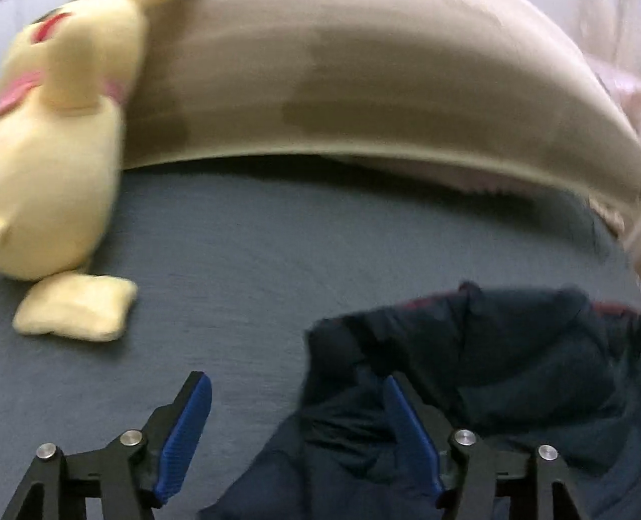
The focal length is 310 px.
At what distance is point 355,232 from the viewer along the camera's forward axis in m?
0.326

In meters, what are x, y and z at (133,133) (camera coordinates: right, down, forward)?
(-0.237, -0.174, 0.330)

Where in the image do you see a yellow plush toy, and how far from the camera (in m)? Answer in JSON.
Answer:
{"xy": [50, 153], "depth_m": 0.146}

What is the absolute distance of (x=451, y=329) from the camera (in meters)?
0.161

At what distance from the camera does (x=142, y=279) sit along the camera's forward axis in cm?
23.1

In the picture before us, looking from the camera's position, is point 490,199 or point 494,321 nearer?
point 494,321

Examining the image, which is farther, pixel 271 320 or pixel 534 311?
pixel 271 320

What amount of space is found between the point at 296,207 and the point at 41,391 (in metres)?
0.304

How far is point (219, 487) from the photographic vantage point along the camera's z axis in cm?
13.5

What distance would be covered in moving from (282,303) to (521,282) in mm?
296

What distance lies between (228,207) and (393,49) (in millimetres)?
265

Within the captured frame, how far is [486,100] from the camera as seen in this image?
1.053ft

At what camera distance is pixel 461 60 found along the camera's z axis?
29.2 cm

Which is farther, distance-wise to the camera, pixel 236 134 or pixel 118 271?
pixel 236 134

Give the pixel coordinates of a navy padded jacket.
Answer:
[472,404]

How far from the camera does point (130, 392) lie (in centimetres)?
16.4

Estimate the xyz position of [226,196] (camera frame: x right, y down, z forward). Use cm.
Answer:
(-10.4, -7.4, 33.3)

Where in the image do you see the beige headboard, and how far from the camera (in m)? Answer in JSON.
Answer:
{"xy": [347, 78], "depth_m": 0.315}

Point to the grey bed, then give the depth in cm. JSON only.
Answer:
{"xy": [246, 263], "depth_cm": 26.5}

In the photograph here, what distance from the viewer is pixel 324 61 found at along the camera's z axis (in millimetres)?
302

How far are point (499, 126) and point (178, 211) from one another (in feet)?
1.365
